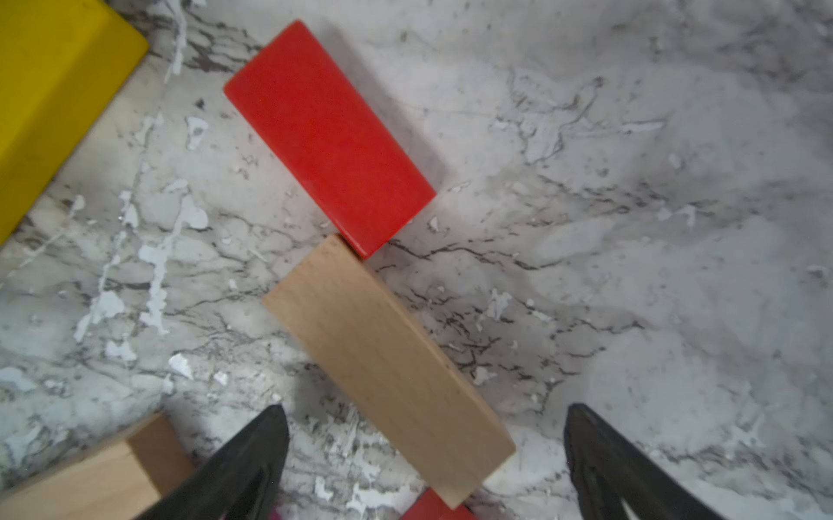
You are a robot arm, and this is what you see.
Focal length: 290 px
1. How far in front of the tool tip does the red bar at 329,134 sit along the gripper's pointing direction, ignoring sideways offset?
2.7 cm
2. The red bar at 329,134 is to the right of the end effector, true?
No
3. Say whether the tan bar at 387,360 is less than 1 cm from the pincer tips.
No
